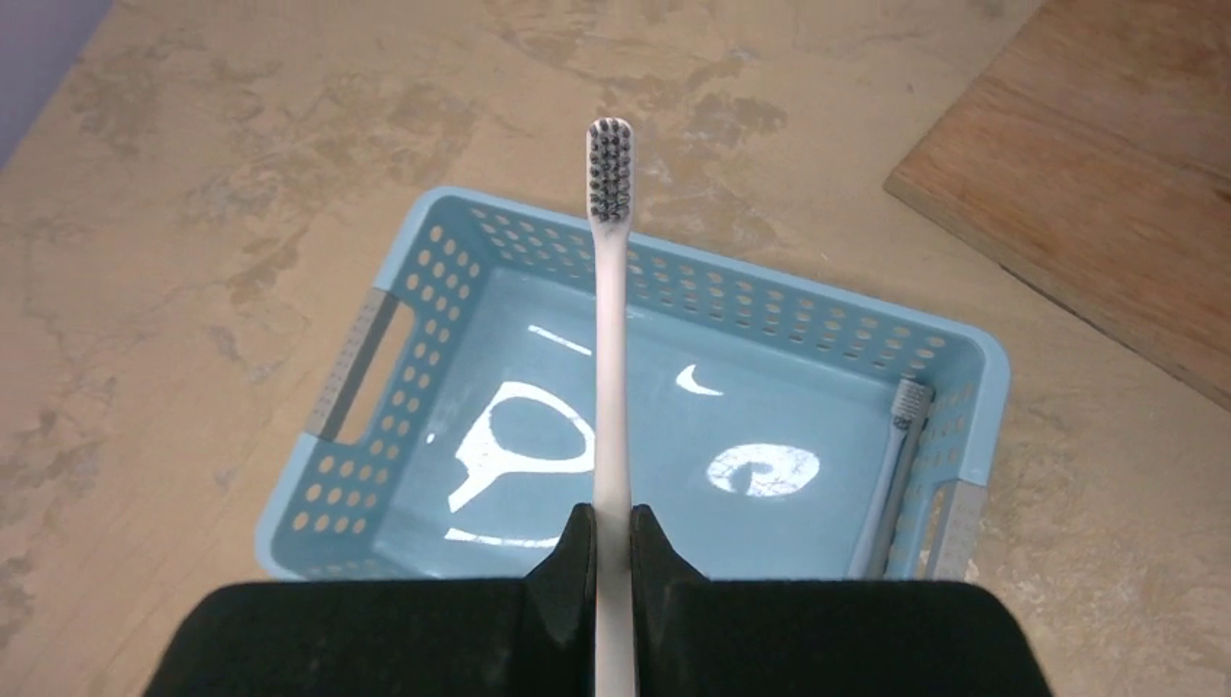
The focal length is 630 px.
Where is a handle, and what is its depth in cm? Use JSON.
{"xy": [369, 325], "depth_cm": 31.6}
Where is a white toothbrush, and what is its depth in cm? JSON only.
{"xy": [608, 137], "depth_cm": 12.5}
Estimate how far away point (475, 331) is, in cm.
39.7
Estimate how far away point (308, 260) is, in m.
0.44
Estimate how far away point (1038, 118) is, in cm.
36.4
